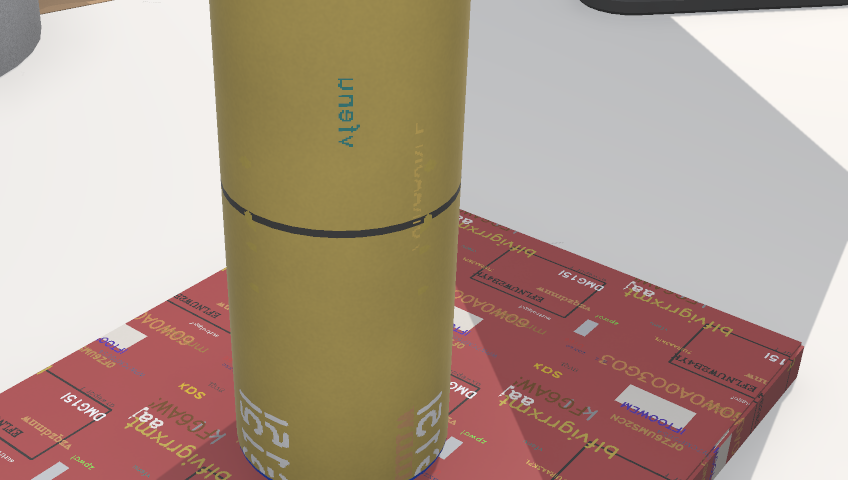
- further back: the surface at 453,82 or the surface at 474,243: the surface at 474,243
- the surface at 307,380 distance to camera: 10.1 inches
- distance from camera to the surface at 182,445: 11.5 inches
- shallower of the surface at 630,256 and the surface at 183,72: the surface at 630,256
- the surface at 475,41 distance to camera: 22.7 inches
